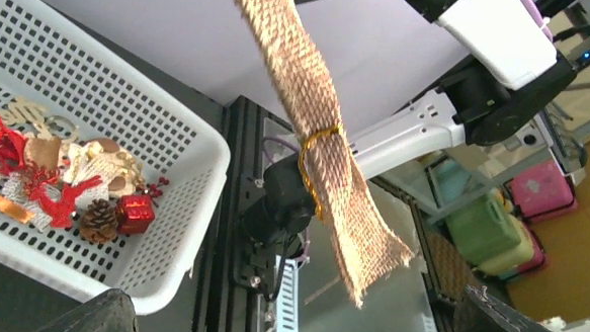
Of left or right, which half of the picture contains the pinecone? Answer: Left
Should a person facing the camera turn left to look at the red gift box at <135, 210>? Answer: No
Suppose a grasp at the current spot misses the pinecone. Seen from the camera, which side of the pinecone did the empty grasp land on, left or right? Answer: Right
